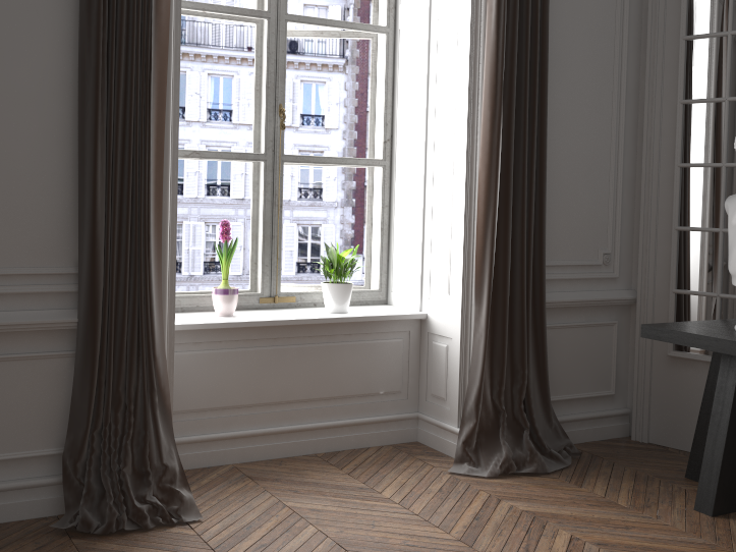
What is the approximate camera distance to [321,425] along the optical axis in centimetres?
456

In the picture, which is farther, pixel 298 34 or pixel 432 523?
pixel 298 34

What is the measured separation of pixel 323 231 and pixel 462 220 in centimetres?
350

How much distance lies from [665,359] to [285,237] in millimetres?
3739

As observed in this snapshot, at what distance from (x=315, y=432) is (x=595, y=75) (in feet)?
7.84

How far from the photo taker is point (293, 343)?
14.6 ft

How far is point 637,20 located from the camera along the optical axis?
195 inches

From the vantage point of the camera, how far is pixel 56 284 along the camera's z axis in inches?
138

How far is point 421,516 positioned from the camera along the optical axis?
3.74 m

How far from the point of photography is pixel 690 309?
4819 millimetres

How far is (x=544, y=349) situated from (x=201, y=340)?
1.72 meters

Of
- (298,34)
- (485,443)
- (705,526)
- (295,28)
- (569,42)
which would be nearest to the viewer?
(705,526)

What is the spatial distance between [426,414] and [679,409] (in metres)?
1.34

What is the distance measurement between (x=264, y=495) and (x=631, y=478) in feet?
5.75

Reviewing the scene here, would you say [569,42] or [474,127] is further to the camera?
[569,42]

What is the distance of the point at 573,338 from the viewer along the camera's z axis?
16.1ft

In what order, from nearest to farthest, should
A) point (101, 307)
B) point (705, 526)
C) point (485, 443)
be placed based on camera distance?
point (101, 307)
point (705, 526)
point (485, 443)

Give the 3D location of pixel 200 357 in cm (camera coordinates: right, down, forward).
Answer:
(-79, 38, 422)

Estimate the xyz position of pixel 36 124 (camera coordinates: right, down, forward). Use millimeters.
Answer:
(-1289, -586, 3415)

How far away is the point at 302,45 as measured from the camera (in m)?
7.66

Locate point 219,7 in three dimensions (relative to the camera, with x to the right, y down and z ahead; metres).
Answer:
(-0.74, -1.35, 4.42)

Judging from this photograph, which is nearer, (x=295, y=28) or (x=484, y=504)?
(x=484, y=504)

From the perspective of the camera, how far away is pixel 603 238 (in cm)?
496
